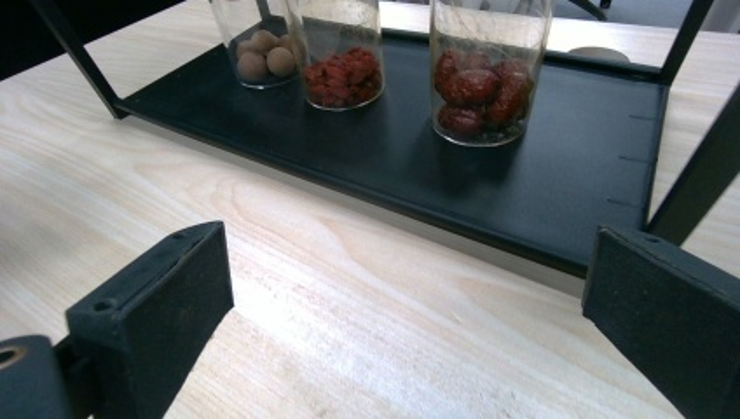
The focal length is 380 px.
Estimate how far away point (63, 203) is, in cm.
25.4
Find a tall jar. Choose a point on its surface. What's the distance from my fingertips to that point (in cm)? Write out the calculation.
Where the fingertips would meet: pixel (399, 239), depth ≈ 11.2 cm
Tall jar: pixel (489, 32), depth ≈ 19.2 cm
Forward = object depth - fingertip depth = 19.2 - 11.2 = 8.0 cm
Right of the fingertips ≈ 5.3 cm
Down from the fingertips ≈ -9.9 cm
Distance = √(forward² + right² + down²) = √(8.0² + 5.3² + (-9.9)²) = 13.8 cm
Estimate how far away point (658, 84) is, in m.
0.26
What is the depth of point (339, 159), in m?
0.24
